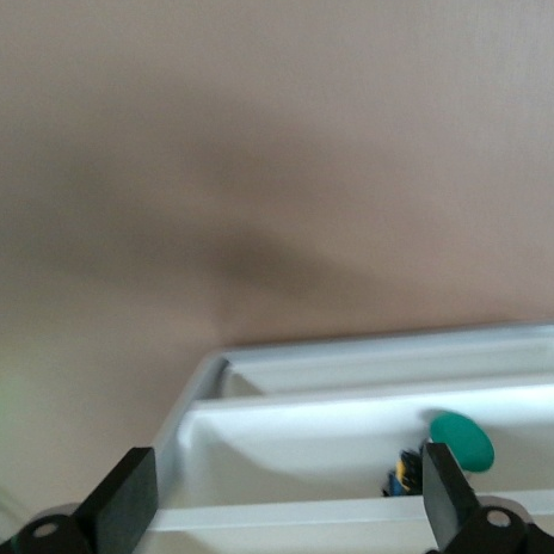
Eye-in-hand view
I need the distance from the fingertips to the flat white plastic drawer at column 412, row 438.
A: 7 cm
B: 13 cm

B

